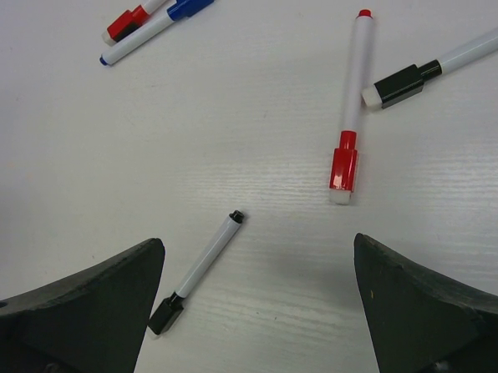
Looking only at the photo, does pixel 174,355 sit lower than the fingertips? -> Yes.
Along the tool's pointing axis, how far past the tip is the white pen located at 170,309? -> The white pen located at 170,309: 0.7 cm.
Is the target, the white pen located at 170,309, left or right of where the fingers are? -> Left.
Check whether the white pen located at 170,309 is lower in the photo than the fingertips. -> Yes.
